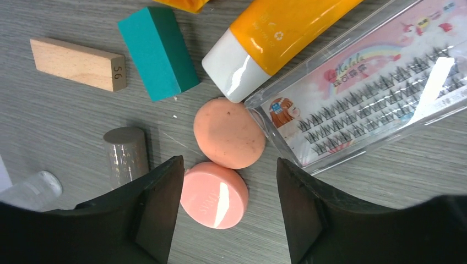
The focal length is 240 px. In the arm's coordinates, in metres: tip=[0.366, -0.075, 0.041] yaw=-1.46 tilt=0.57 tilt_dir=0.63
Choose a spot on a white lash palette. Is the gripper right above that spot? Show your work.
White lash palette: at (356, 98)
Going straight down, the gripper lands at: (237, 150)
Offset right in the image ≈ 0.068 m
Offset up in the image ≈ 0.041 m
Image right, in the arm's axes = (cos(yaw), sin(yaw)) = (cos(-1.46), sin(-1.46)) = (0.111, -0.994)
Image up, in the arm's axes = (-sin(yaw), cos(yaw)) = (0.994, 0.111)
Move = offset right × image right + offset up × image up = 0.068 × (0.111, -0.994) + 0.041 × (0.994, 0.111) = (0.048, -0.063) m
New position = tip + move = (0.366, -0.075) + (0.048, -0.063) = (0.414, -0.138) m
Length of the move = √(0.048² + (-0.063)²) = 0.079 m
Lined up (within 0.02 m)? 0.079 ≥ 0.02, so no
